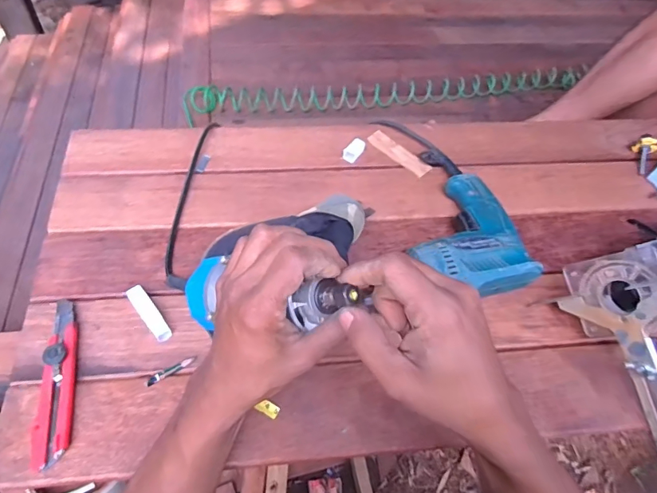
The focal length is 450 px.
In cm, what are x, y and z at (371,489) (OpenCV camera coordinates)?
(12.7, 72.2, 134.2)

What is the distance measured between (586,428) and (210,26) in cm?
151.9

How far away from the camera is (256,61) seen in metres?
1.444

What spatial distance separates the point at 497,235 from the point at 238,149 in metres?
0.358

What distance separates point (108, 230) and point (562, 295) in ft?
1.767

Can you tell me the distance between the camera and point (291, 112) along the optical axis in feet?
4.301

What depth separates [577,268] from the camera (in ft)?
1.705

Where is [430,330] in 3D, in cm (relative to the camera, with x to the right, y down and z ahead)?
(6.1, 5.1, 28.1)

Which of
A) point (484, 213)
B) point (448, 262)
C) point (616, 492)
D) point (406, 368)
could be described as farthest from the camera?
point (616, 492)

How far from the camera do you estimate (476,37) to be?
1.623 metres

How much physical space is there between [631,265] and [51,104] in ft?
5.789

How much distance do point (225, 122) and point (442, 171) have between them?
31.91 inches

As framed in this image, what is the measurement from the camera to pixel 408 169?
65.0 centimetres

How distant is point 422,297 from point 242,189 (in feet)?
1.224

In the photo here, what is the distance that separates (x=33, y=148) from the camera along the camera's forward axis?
145.7cm

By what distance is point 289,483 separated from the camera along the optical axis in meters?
1.324

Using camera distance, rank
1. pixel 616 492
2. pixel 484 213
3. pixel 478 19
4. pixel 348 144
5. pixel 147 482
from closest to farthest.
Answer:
pixel 147 482 → pixel 484 213 → pixel 348 144 → pixel 616 492 → pixel 478 19

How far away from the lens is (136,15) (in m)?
1.690

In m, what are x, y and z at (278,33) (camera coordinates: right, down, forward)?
(-0.169, -0.703, 1.520)

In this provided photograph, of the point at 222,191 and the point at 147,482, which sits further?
the point at 222,191

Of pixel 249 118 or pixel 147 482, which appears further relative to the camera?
pixel 249 118

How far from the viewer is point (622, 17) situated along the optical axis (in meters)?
1.771

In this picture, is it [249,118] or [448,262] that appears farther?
[249,118]
